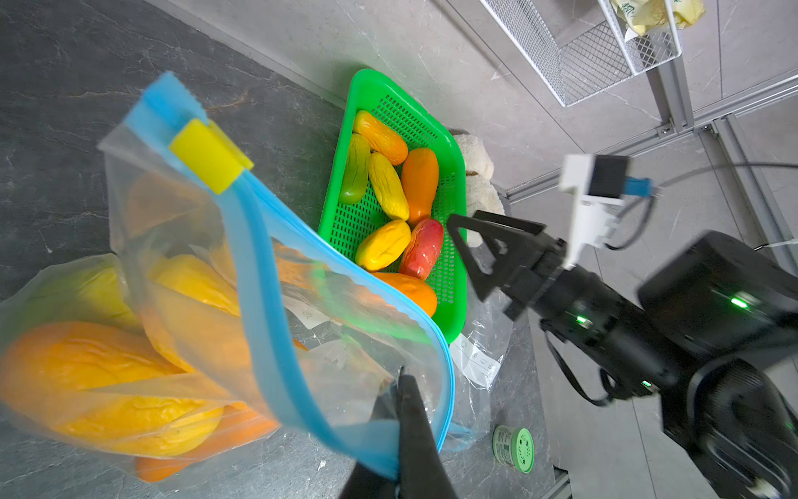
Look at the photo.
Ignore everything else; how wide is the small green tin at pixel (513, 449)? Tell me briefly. About 8.4cm.
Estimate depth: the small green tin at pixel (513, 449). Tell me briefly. Roughly 52.9cm.
